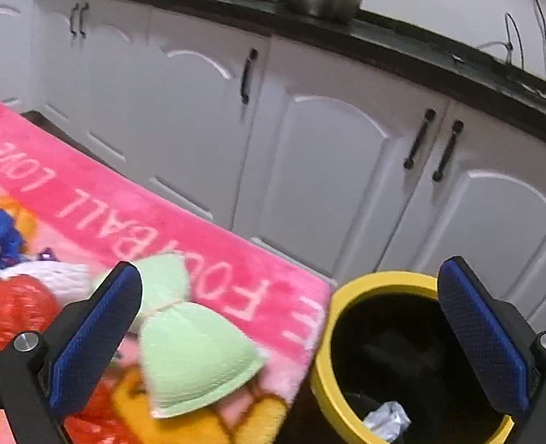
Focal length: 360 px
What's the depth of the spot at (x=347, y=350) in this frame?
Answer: 503 mm
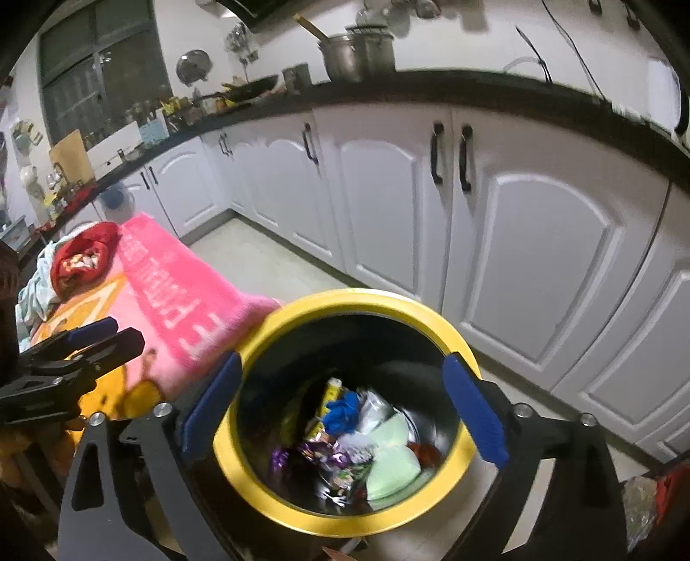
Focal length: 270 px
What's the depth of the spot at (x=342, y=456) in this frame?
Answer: 330 mm
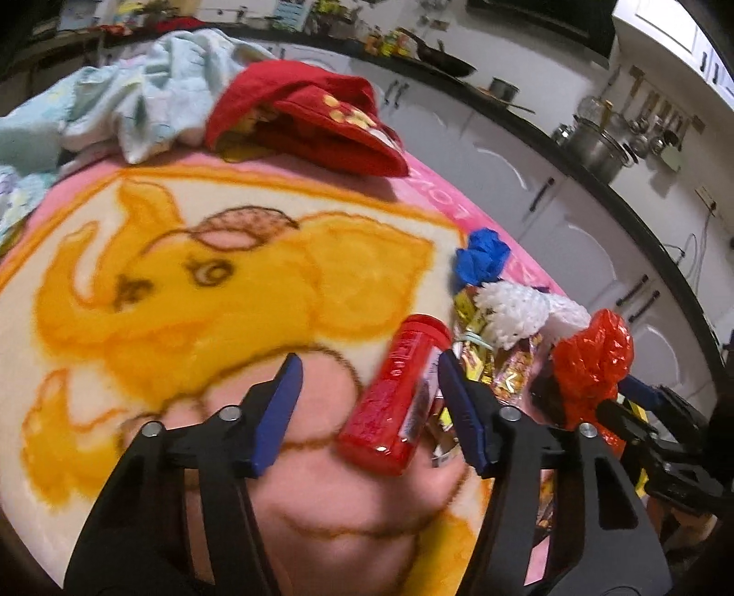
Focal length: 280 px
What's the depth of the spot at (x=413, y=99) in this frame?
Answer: 950 mm
